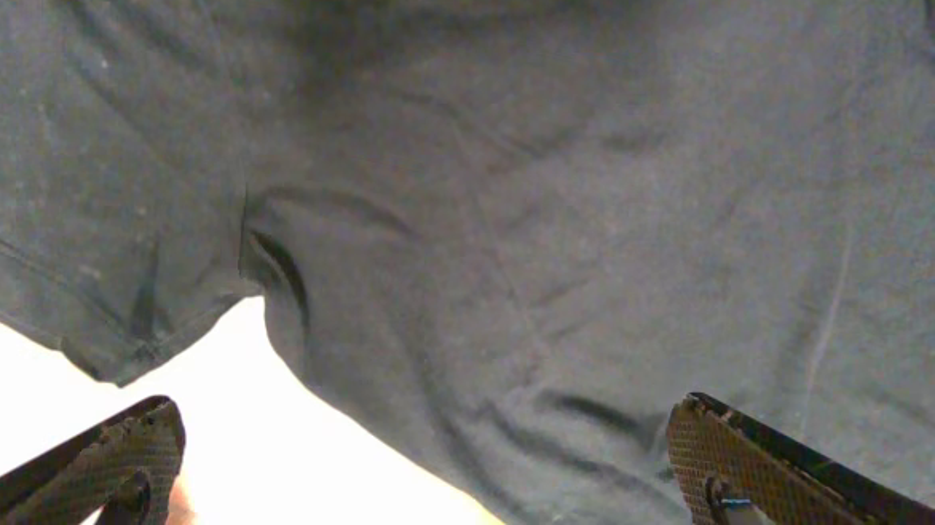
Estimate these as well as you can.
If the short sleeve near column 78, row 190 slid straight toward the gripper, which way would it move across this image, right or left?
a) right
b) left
a)

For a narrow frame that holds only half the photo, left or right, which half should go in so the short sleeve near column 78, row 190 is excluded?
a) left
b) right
b)

